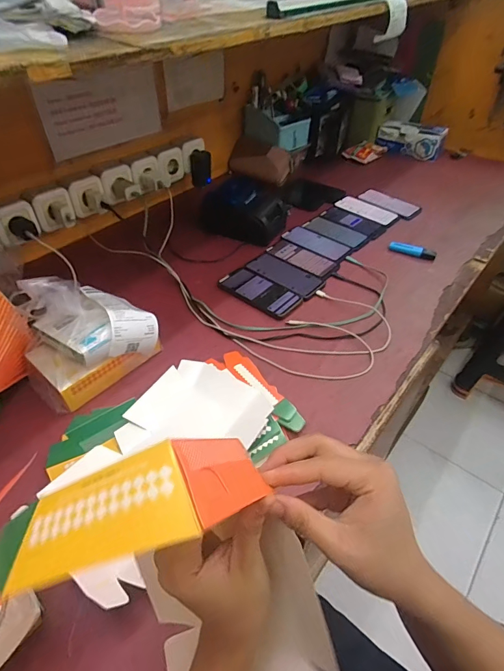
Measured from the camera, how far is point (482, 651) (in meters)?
0.252

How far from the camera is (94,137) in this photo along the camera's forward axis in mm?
880

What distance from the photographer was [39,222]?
0.815 m

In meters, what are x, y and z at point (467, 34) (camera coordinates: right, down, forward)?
(0.716, -0.999, 1.300)

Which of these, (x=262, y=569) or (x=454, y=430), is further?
(x=454, y=430)

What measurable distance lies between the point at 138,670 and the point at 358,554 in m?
0.308

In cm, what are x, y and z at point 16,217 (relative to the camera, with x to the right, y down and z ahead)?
(-48.1, -24.1, 78.1)

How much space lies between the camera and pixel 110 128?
901 millimetres

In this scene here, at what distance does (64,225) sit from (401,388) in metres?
0.762

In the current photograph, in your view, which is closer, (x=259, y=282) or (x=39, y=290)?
(x=39, y=290)

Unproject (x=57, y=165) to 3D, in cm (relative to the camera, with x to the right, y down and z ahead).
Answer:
(-43.2, -37.6, 85.2)

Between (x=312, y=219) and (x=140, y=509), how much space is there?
0.963 meters

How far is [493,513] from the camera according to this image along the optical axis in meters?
1.343

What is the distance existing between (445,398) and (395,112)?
3.826 feet

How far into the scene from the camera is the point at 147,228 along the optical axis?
0.884 m

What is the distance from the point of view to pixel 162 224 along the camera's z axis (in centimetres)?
90.6

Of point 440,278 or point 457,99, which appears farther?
point 457,99

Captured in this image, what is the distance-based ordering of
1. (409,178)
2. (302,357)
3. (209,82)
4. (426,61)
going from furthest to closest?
(426,61) > (409,178) > (209,82) > (302,357)

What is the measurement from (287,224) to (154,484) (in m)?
0.926

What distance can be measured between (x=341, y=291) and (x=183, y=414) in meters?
0.438

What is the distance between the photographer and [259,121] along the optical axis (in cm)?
118.8

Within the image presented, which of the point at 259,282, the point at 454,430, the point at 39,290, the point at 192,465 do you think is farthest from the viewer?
the point at 454,430

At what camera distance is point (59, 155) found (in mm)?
842
